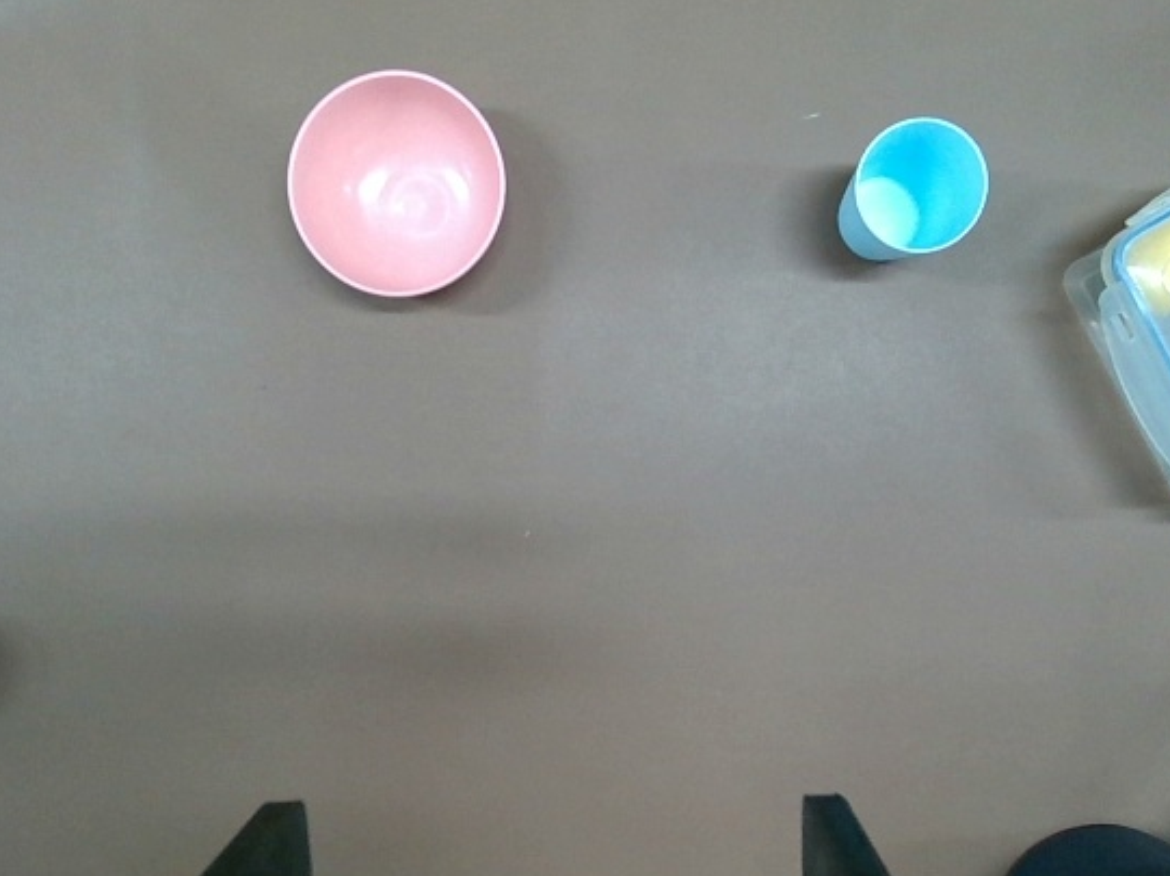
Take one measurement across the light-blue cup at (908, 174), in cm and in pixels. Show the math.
Actual size ≈ 8.5 cm
Edge pixels: (900, 121), (922, 253)
Size in the image = √((922 - 900)² + (253 - 121)²) = 134 px
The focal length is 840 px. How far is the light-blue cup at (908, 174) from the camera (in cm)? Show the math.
Depth = focal length · actual size / size in the image = 840 · 8.5 / 134 = 53.3 cm
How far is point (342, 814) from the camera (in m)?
0.606
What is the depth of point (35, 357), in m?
0.574
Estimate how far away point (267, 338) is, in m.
0.570
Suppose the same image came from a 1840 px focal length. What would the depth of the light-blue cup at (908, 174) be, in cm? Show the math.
Depth = focal length · actual size / size in the image = 1840 · 8.5 / 134 = 116.7 cm
